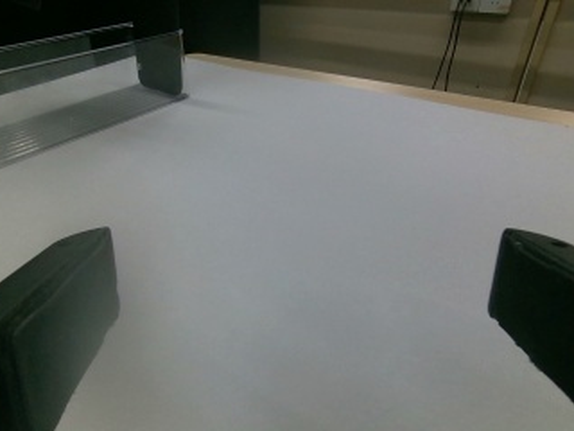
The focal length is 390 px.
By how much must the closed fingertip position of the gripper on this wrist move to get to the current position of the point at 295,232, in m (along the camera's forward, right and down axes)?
(0.128, 0.002, 0.004)

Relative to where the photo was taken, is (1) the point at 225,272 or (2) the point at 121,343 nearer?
(2) the point at 121,343

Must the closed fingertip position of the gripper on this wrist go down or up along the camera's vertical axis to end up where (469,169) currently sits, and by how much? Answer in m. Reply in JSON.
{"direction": "up", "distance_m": 0.041}

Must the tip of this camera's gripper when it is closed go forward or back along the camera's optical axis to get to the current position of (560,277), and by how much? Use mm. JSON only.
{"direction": "back", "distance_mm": 40}

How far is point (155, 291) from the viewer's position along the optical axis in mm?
201

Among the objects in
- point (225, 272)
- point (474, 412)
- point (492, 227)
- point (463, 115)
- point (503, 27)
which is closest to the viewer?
point (474, 412)

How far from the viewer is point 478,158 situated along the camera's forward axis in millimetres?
310

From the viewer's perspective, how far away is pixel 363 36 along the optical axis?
1509 millimetres

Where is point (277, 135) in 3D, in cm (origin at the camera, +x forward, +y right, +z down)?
(35.8, -1.0, -7.3)

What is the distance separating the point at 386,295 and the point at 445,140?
0.19 m

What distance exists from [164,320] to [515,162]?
276mm

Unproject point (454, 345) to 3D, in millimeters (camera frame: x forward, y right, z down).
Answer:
(173, 73, 56)

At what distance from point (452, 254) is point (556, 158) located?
155 mm

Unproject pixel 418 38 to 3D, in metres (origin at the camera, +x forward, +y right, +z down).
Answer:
(1.404, 0.466, -0.628)

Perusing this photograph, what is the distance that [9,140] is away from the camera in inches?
12.40

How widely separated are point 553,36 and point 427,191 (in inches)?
51.08

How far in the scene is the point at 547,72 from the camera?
1277mm

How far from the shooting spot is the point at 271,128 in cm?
37.1

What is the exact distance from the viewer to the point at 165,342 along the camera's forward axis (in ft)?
0.58

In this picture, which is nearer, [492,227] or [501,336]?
[501,336]

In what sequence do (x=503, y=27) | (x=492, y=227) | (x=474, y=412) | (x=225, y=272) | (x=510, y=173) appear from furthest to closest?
1. (x=503, y=27)
2. (x=510, y=173)
3. (x=492, y=227)
4. (x=225, y=272)
5. (x=474, y=412)

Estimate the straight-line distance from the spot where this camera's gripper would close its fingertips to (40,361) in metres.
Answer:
0.07

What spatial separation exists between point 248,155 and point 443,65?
4.330 feet

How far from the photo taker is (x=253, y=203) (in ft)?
0.88

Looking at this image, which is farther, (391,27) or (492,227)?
(391,27)

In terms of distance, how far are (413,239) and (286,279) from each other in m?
0.08

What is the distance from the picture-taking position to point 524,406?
15.0 centimetres
